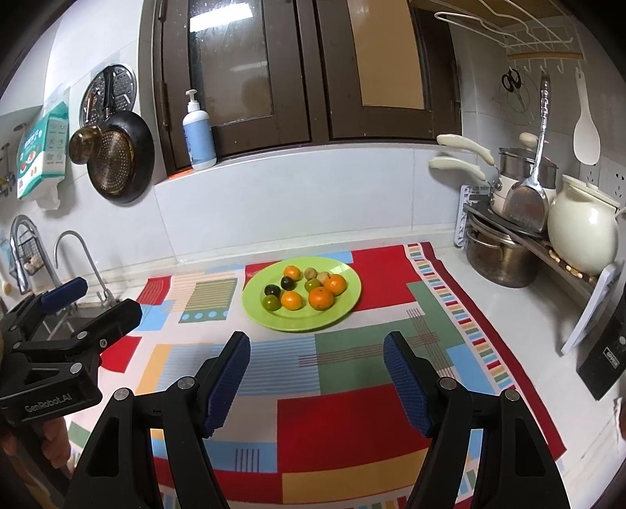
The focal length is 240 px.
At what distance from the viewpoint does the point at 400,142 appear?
489 mm

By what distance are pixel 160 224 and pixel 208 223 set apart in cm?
13.1

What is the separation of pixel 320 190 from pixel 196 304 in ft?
1.15

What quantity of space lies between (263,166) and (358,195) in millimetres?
208

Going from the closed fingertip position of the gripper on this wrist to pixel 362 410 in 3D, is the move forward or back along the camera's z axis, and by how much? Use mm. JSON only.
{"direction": "forward", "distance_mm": 118}

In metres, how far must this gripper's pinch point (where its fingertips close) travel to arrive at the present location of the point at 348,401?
0.19

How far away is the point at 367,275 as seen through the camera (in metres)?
0.48

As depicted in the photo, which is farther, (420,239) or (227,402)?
(420,239)

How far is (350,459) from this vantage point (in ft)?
0.65

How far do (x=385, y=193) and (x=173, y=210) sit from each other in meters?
0.48

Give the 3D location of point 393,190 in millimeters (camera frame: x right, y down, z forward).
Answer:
(169, -173, 493)

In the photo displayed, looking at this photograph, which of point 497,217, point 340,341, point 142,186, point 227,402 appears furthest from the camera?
point 142,186

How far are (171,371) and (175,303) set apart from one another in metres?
0.20

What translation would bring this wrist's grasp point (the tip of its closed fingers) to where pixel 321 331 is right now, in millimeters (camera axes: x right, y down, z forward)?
(8, 60, 241)

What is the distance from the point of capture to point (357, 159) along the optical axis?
0.45m

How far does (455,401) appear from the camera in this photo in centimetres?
6.2

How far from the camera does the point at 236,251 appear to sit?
1.769 ft

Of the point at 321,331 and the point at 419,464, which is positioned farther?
the point at 321,331

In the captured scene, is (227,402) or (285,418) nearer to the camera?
(227,402)

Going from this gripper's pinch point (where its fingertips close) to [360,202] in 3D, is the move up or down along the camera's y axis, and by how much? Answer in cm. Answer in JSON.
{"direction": "up", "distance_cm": 18.1}

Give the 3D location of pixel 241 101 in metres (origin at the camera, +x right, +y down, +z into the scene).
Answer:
(-0.170, -0.382, 0.435)

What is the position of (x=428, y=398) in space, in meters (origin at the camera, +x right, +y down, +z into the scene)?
(0.038, 0.044, 0.068)

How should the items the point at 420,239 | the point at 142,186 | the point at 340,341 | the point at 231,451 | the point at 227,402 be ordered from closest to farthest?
1. the point at 227,402
2. the point at 231,451
3. the point at 340,341
4. the point at 142,186
5. the point at 420,239

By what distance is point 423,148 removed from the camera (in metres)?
0.45

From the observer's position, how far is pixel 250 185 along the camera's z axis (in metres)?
0.47

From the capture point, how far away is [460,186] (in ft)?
1.61

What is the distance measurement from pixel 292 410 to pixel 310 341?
4.59 inches
